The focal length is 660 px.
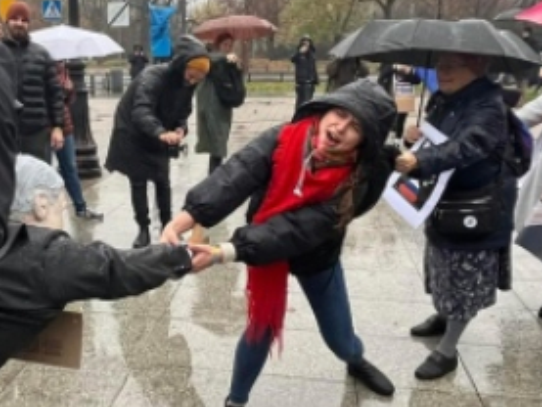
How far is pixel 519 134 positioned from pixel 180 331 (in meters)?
2.20

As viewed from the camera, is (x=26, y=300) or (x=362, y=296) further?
(x=362, y=296)

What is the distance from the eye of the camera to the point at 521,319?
4.57m

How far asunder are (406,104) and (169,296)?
3349 millimetres

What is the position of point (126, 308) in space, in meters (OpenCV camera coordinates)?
(-0.97, 0.69, 4.35)

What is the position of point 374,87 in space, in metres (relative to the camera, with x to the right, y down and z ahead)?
(0.39, -0.46, 2.59)

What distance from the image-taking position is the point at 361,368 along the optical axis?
11.5 feet

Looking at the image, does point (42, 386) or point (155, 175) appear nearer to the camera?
point (42, 386)

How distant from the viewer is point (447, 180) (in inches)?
133

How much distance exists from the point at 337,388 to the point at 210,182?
1491 mm

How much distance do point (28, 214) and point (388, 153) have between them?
1.48m

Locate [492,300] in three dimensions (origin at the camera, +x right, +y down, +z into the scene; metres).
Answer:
(1.11, 0.48, 3.65)

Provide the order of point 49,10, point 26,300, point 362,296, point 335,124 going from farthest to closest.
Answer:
point 49,10, point 362,296, point 335,124, point 26,300

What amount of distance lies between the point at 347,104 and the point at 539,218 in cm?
205

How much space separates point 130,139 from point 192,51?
0.89m

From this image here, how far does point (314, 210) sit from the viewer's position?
2.53 metres

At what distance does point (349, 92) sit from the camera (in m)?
2.56

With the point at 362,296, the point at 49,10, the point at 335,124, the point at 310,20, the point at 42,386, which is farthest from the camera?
the point at 310,20

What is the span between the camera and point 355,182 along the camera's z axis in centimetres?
266

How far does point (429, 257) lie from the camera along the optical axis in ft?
12.6

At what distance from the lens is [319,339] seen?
4.03 m

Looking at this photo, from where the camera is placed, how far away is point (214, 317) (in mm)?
4292

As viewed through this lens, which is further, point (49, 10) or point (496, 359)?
point (49, 10)
